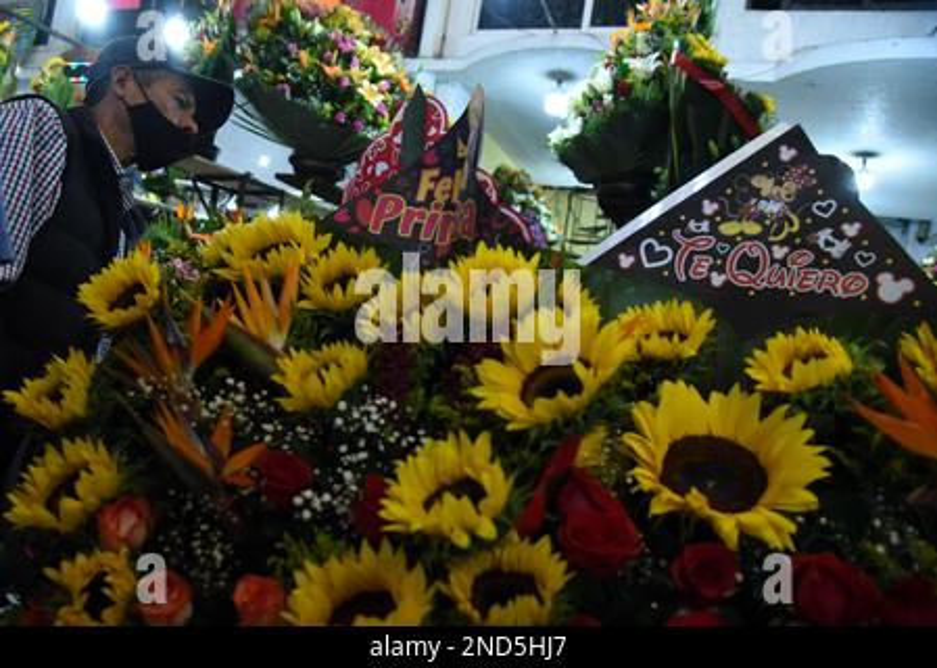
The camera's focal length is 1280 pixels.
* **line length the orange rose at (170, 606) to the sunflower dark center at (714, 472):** 418 millimetres
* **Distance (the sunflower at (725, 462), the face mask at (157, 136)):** 1349 millimetres
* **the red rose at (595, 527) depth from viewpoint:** 910 millimetres
